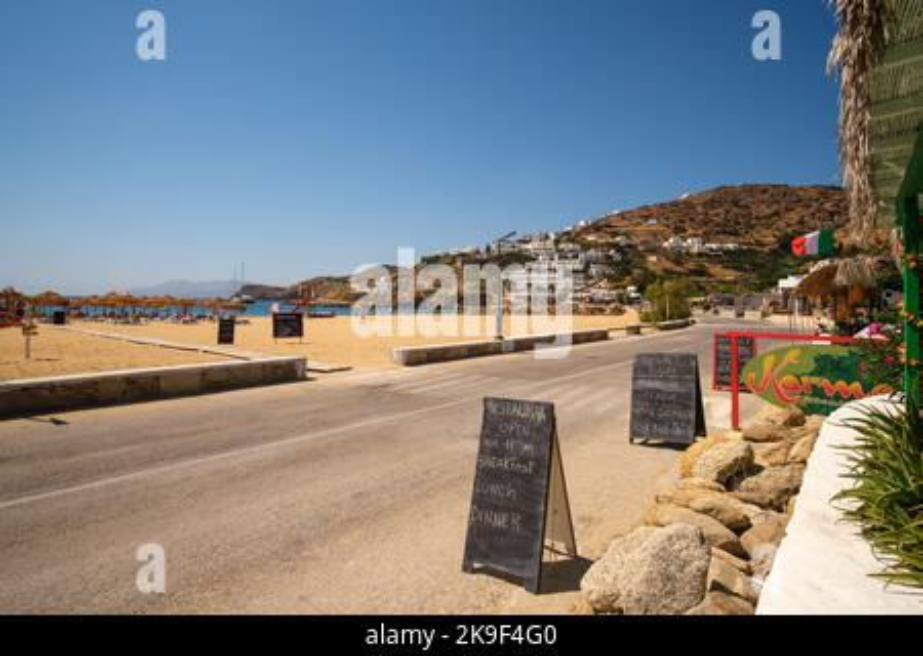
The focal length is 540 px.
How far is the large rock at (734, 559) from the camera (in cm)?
353.9
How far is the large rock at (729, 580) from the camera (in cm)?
323.4
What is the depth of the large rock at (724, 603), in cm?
297.3
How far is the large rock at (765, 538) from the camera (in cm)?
392.2
